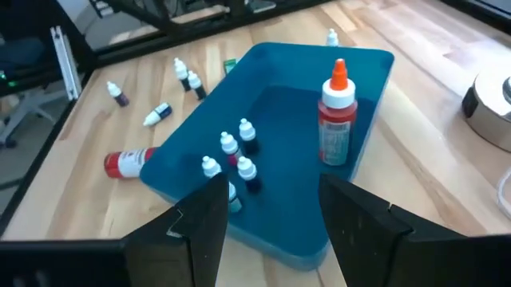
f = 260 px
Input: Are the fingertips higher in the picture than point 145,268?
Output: Yes.
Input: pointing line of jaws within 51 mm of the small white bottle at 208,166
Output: No.
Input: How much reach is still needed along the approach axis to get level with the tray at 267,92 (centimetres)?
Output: 30.6 cm.
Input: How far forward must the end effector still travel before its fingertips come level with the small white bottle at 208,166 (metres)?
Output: 0.148 m.
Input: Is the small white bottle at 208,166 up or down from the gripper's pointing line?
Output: Down.
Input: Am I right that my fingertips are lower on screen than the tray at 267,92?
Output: Yes.
